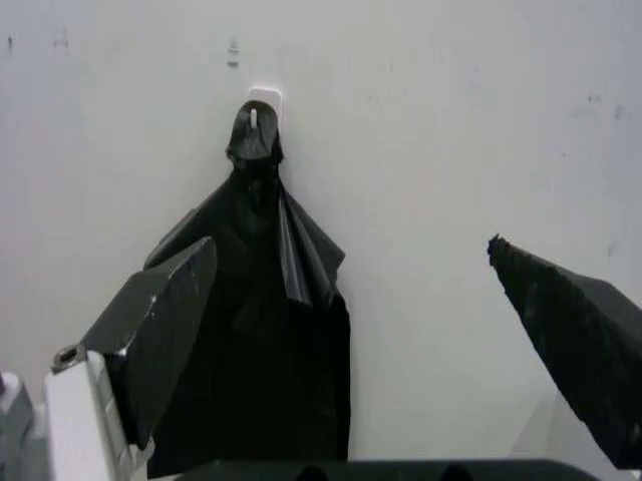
Depth-wise, of pixel 585,447 and pixel 67,183, the nearer is pixel 585,447.
Going straight from pixel 41,275 to the wall hook seen at 264,97 covers 18 inches.
Measured from the camera, pixel 19,156 is 21 inches away.
For pixel 501,72 versus pixel 351,363, the deeper object is pixel 351,363.
Along the camera's viewing axis, pixel 297,101 is 17 inches out.
Pixel 41,275 is farther from the camera than the wall hook seen at 264,97 by 4 inches.
Pixel 19,156 lies at a distance from pixel 67,183 of about 4 inches.
